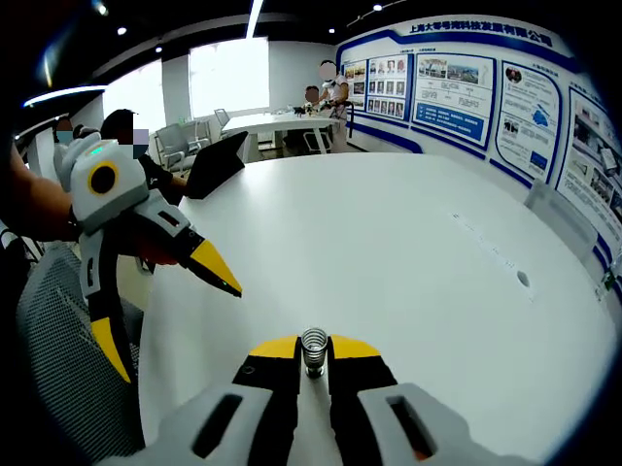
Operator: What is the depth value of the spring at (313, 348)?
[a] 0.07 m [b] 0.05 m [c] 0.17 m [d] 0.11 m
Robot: [d] 0.11 m
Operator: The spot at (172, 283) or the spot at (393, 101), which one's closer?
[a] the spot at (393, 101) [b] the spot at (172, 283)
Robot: [b] the spot at (172, 283)
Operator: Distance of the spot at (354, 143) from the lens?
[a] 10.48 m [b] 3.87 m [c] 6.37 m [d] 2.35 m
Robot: [b] 3.87 m
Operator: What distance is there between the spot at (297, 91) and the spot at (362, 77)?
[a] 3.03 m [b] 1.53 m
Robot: [b] 1.53 m
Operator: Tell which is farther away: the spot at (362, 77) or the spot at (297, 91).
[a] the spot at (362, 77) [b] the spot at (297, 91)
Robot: [b] the spot at (297, 91)
